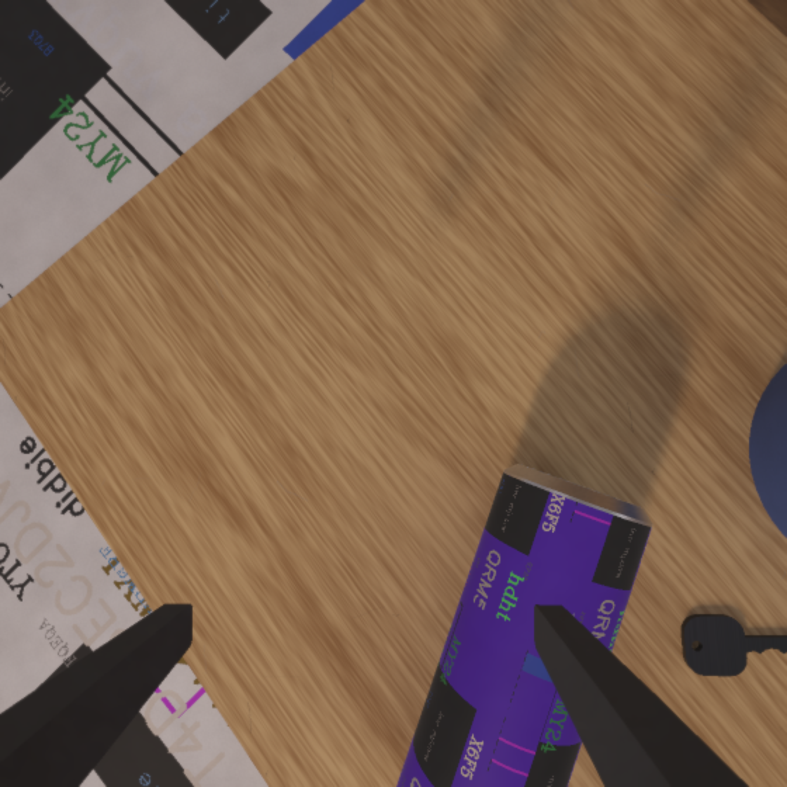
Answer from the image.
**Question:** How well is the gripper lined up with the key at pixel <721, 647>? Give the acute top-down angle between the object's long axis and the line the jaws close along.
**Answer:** 2 deg.

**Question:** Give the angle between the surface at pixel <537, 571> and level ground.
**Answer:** 22 deg.

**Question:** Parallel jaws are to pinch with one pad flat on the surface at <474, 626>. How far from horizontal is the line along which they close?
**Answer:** 35 deg.

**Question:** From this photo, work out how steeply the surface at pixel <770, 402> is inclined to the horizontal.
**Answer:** 87 deg.

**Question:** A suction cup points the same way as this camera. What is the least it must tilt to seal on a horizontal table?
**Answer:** 8 deg.

